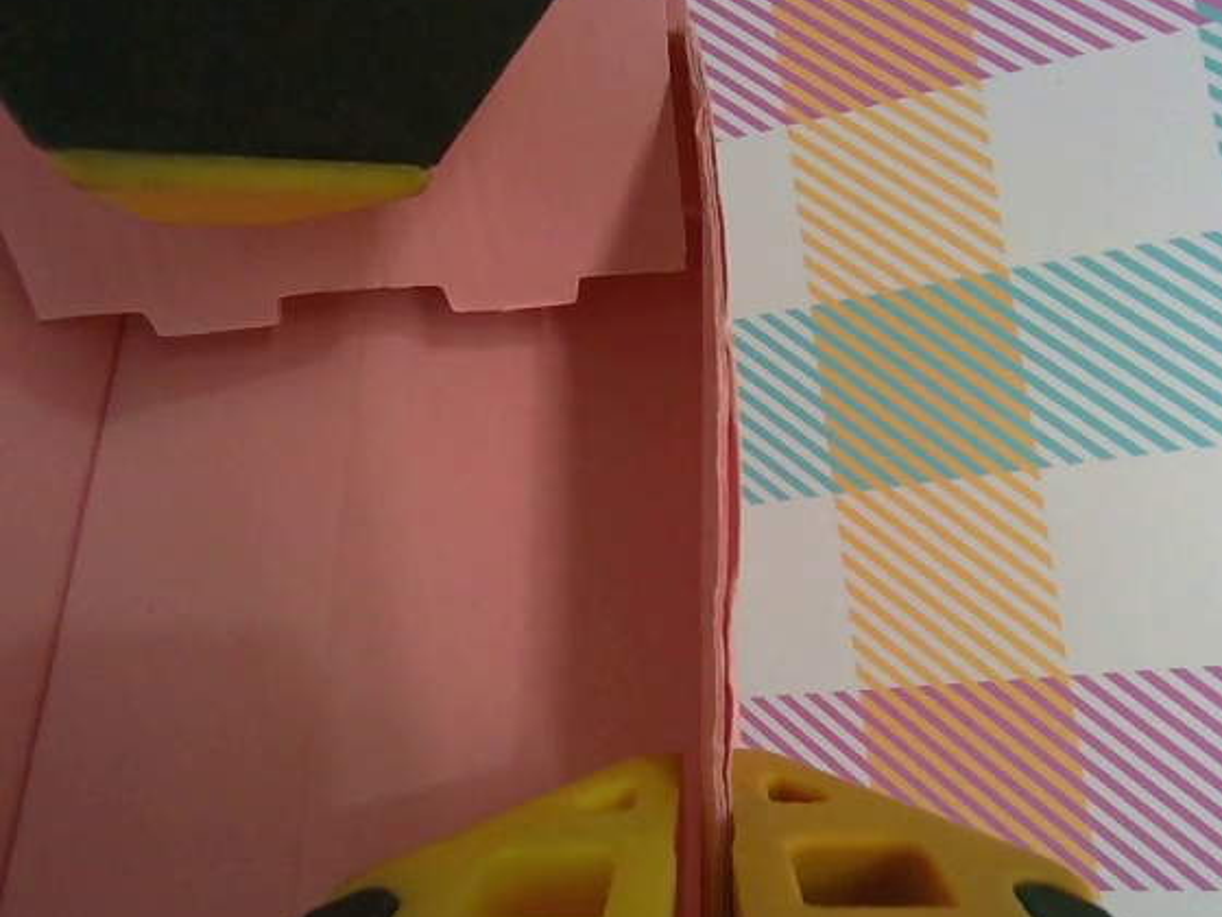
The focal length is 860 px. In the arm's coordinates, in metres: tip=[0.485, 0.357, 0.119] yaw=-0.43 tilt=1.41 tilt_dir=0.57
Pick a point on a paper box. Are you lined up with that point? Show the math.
Paper box: at (393, 605)
Where the gripper would land if it went straight down: (203, 826)
Offset right in the image ≈ 0.000 m
Offset up in the image ≈ 0.028 m
Image right, in the arm's axes = (cos(yaw), sin(yaw)) = (cos(-0.43), sin(-0.43)) = (0.909, -0.417)
Image up, in the arm's axes = (-sin(yaw), cos(yaw)) = (0.417, 0.909)
Move = offset right × image right + offset up × image up = 0.000 × (0.909, -0.417) + 0.028 × (0.417, 0.909) = (0.012, 0.025) m
New position = tip + move = (0.485, 0.357) + (0.012, 0.025) = (0.497, 0.382) m
Length of the move = √(0.012² + 0.025²) = 0.028 m
Lined up (within 0.02 m)? 0.028 ≥ 0.02, so no
